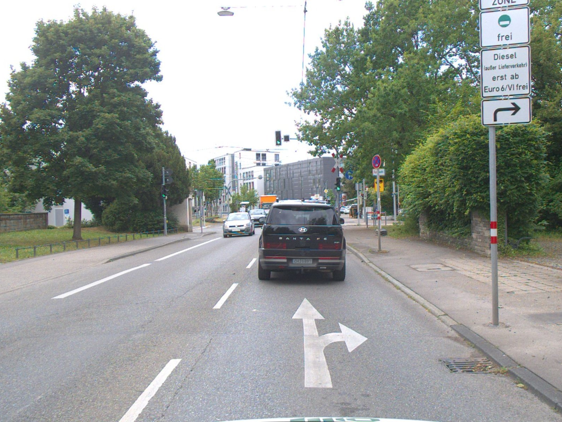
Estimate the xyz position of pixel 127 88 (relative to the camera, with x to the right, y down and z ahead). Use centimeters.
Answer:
(-793, -604, 2968)

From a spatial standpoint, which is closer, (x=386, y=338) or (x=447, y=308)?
(x=386, y=338)

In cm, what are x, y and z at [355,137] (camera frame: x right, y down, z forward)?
(401, -376, 3037)

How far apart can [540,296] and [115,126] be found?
885 inches

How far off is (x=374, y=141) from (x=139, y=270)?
17888 mm

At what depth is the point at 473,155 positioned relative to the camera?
49.7 feet

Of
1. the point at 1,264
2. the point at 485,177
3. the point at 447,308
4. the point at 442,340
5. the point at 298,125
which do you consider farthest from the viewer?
the point at 298,125

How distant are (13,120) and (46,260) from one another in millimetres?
10119

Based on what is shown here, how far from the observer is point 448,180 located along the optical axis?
16468 millimetres

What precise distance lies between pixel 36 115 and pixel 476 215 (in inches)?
807

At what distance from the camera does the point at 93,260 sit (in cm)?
2003

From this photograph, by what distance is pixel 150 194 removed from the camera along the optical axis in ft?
133

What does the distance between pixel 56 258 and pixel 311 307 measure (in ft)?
48.2

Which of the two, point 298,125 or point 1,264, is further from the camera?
point 298,125

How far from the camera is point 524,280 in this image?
1093cm

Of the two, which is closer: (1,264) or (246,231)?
(1,264)

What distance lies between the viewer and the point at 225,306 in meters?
9.03

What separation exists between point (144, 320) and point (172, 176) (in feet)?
110

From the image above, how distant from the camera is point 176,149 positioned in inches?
1662

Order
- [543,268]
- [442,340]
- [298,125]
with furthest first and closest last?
[298,125] > [543,268] > [442,340]

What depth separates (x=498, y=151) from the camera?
14.9 metres

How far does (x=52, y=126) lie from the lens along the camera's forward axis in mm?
27090

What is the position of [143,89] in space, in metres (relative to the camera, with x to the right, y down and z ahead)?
(-7.69, -6.44, 32.01)
